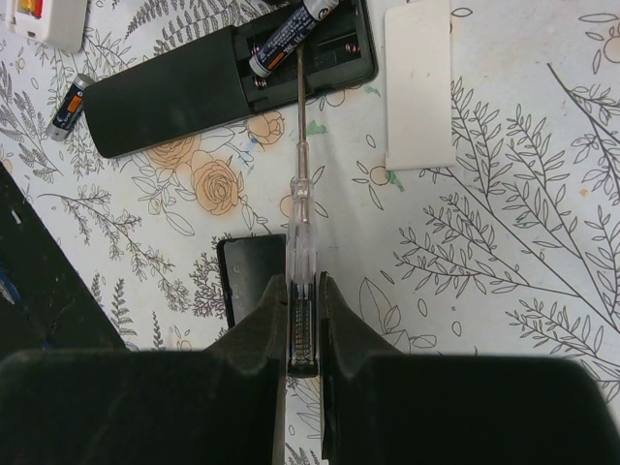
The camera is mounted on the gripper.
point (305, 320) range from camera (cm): 12.7
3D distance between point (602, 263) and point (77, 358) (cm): 15.7
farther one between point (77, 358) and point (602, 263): point (602, 263)
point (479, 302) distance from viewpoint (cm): 14.8
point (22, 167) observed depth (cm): 24.3
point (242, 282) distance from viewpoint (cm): 18.2
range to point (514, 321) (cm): 14.4
